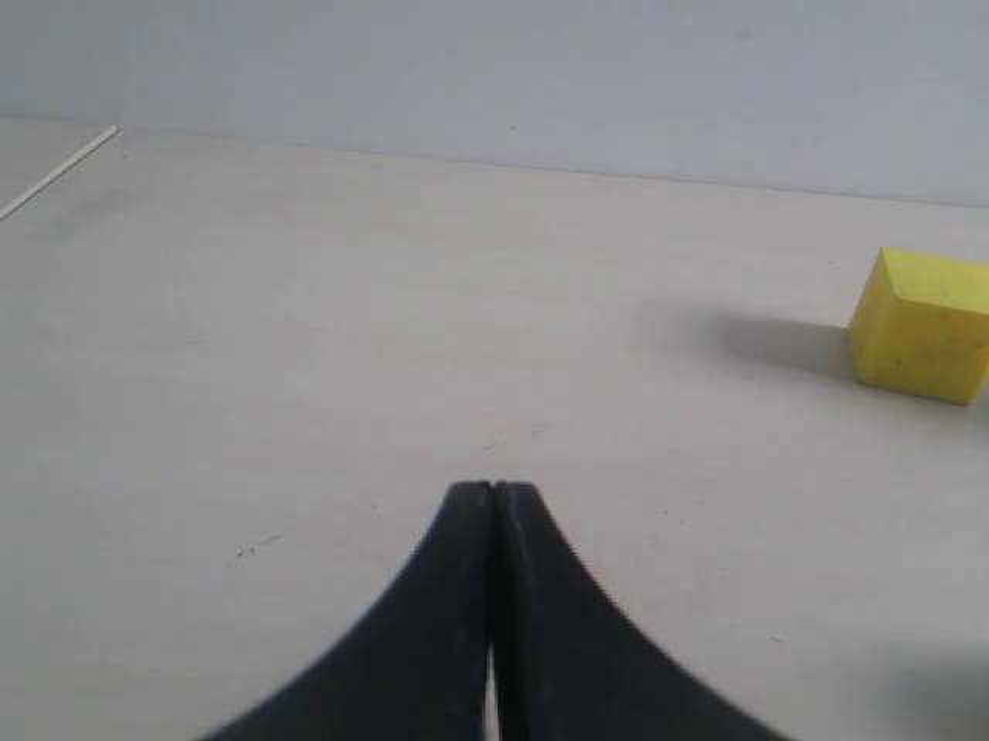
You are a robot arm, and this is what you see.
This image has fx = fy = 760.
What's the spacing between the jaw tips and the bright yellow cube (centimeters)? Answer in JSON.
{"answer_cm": 37.8}
